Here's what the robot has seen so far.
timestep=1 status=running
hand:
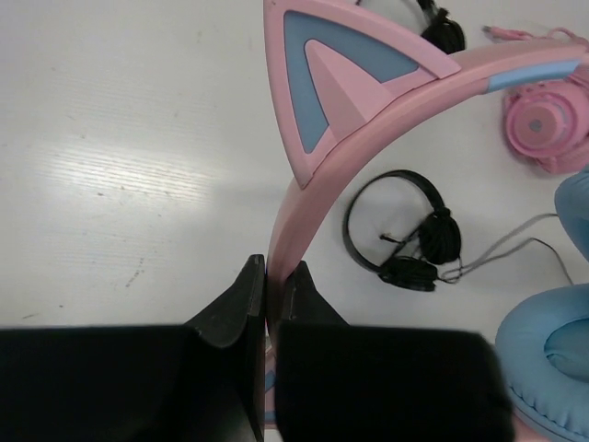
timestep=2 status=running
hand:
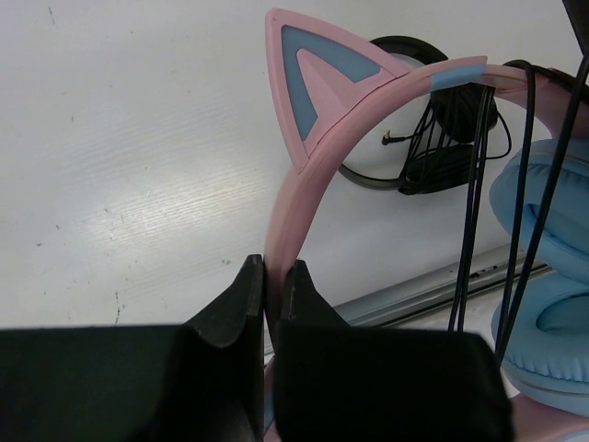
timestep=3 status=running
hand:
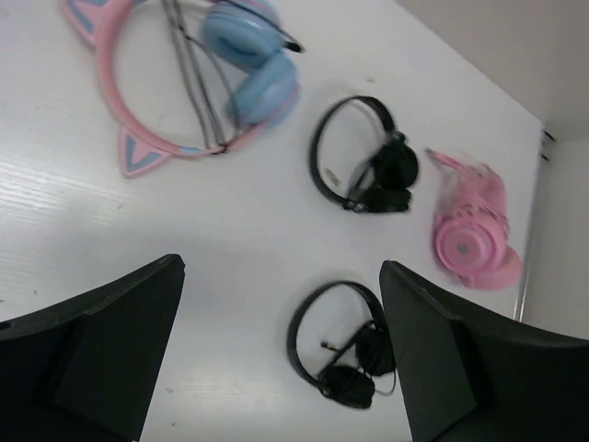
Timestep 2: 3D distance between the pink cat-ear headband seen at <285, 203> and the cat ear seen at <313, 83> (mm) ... 40
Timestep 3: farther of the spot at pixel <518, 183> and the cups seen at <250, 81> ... spot at pixel <518, 183>
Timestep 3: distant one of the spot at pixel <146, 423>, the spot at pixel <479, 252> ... spot at pixel <479, 252>
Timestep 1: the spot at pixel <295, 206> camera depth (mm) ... 112
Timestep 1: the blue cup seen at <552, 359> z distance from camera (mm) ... 165
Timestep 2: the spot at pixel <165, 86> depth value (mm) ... 366
